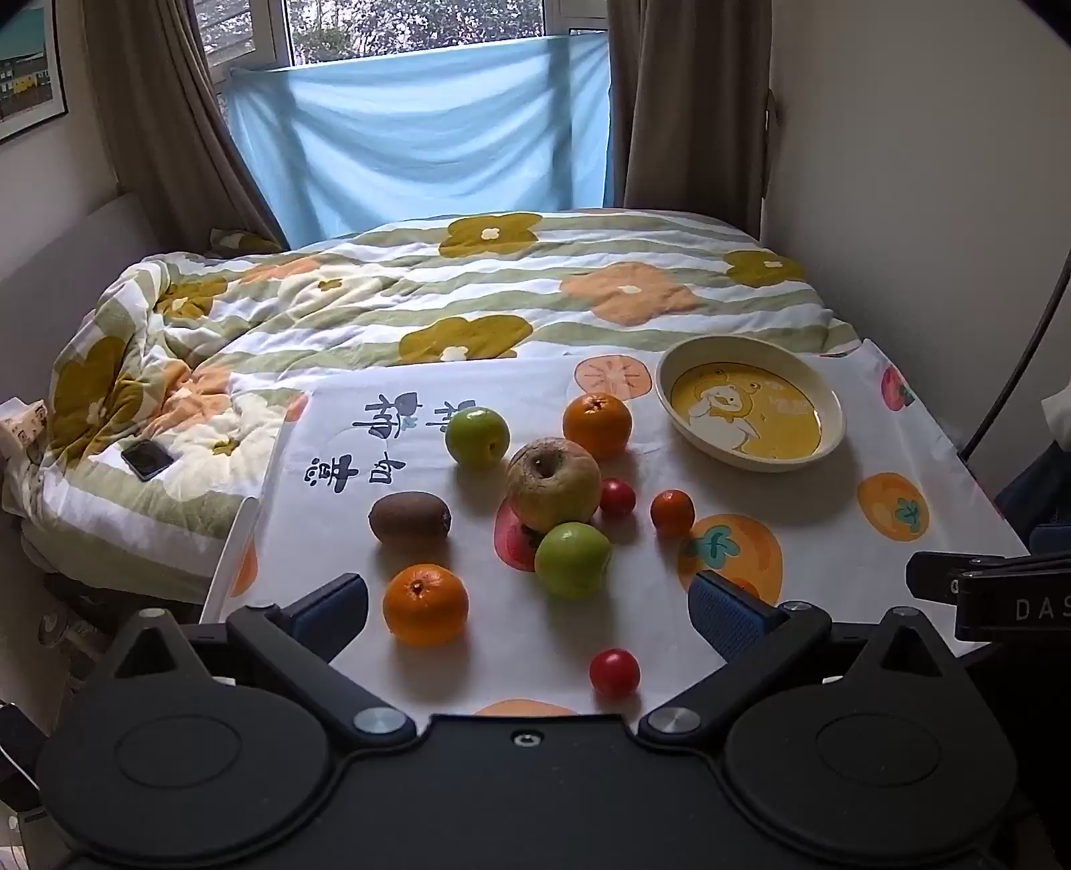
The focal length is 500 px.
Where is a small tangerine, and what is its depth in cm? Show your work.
Pixel: (671, 514)
Edge pixels: (673, 489), (673, 541)
Size in pixels = 541 − 489 = 52 px
Real size ≈ 4.0 cm
Depth = focal length × real size ÷ size in pixels = 500 × 4.0 ÷ 52 = 38.5 cm
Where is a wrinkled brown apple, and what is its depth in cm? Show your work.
Pixel: (553, 484)
Edge pixels: (506, 495), (600, 471)
Size in pixels = √((600 − 506)² + (495 − 471)²) = 97 px
Real size ≈ 7.1 cm
Depth = focal length × real size ÷ size in pixels = 500 × 7.1 ÷ 97 = 36.6 cm
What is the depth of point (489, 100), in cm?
132.2
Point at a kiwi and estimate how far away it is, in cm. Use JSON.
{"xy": [410, 517], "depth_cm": 36.8}
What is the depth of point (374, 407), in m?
0.512
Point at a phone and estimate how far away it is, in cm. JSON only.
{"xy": [148, 459], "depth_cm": 75.1}
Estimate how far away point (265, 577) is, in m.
0.369
